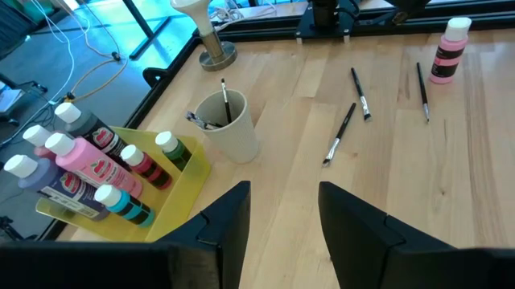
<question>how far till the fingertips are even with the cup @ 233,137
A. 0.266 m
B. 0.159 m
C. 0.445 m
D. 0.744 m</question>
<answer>A</answer>
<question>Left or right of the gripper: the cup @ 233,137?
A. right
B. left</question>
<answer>B</answer>
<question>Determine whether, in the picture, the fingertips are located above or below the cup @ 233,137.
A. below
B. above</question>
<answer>A</answer>
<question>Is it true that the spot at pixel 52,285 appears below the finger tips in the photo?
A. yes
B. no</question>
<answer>A</answer>
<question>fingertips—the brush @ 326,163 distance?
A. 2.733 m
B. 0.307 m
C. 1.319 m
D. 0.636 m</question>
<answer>B</answer>
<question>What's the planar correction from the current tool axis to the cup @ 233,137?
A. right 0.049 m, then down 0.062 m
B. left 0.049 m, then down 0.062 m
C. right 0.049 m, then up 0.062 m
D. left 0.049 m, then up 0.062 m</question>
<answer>B</answer>
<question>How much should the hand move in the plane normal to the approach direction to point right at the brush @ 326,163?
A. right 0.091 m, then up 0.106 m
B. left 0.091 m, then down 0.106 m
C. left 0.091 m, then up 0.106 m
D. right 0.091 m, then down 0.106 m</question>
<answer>D</answer>
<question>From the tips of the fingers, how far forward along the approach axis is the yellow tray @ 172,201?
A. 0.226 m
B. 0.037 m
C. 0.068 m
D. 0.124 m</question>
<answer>A</answer>
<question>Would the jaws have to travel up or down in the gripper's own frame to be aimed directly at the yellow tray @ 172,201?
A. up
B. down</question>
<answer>B</answer>
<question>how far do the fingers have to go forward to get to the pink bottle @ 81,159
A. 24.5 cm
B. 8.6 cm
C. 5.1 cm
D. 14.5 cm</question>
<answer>A</answer>
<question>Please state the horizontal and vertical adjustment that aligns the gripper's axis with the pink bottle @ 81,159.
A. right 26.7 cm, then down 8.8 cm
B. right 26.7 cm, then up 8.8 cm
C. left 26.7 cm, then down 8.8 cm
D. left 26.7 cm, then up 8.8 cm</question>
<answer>C</answer>
